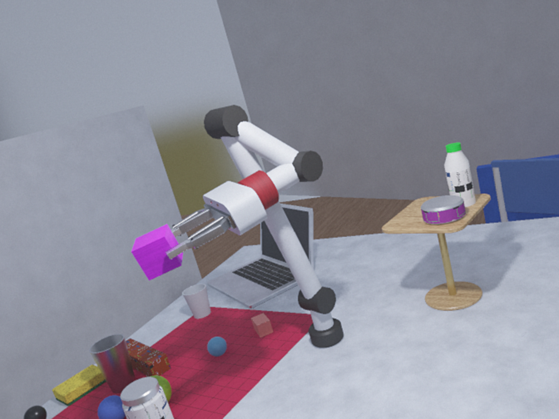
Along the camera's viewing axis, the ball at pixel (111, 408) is 101 centimetres out.
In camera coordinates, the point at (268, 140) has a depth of 92 centimetres.
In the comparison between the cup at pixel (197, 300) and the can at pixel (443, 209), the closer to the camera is the can.
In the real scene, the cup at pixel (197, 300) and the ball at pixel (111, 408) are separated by 41 centimetres, point to point.
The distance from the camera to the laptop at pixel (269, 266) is 160 centimetres.
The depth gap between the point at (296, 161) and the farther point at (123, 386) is 23 centimetres.
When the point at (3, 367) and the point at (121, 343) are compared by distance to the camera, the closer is the point at (121, 343).
